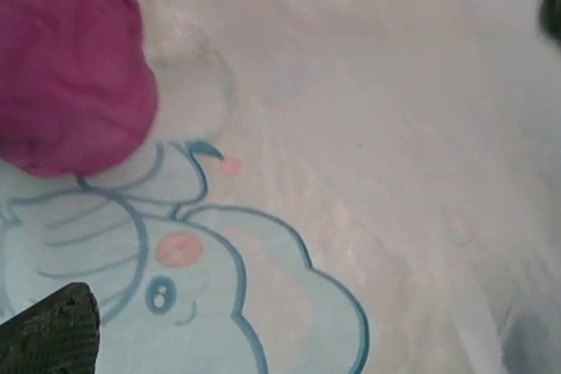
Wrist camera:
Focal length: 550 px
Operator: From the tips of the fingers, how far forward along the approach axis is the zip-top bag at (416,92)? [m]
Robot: Roughly 0.332 m.
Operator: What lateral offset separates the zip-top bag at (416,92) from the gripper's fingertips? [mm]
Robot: About 66 mm to the right.
